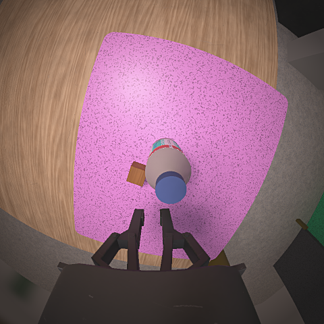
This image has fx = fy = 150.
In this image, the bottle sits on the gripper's right.
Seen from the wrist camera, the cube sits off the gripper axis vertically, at 0.003 m up.
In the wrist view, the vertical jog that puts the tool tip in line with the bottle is 0.052 m up.
